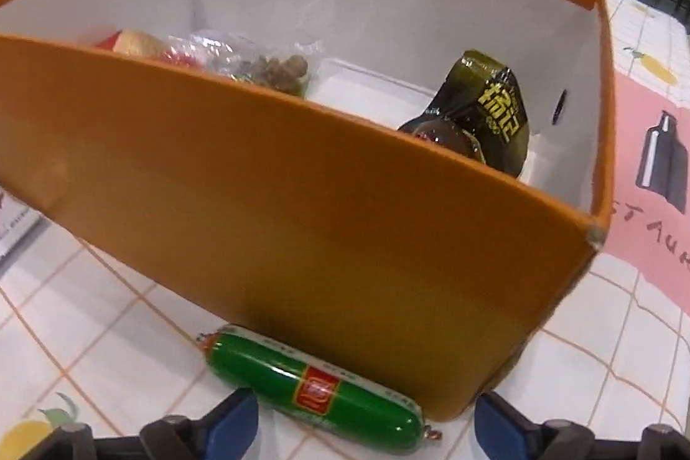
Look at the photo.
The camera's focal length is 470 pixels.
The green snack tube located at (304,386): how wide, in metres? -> About 0.021 metres.
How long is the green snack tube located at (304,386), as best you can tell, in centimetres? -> About 8.3 centimetres.
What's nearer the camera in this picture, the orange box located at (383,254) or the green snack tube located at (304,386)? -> The orange box.
